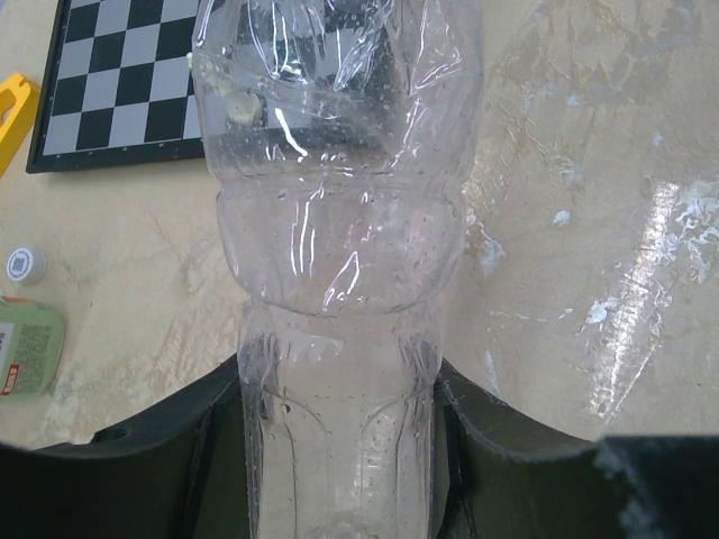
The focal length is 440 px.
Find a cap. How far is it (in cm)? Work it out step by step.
Location: (28, 263)
Opposite edges: (7, 266), (46, 266)
Size in pixels = 46 - 7 = 39 px
Actual size ~ 3.2 cm
Depth = focal length * actual size / size in pixels = 440 * 3.2 / 39 = 36.1 cm
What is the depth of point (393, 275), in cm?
8.3
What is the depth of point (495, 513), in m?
0.056
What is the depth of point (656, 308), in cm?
24.0
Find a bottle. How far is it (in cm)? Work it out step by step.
Location: (30, 326)
Opposite edges: (32, 302), (32, 396)
Size in pixels = 396 - 302 = 94 px
Actual size ~ 7.3 cm
Depth = focal length * actual size / size in pixels = 440 * 7.3 / 94 = 34.2 cm
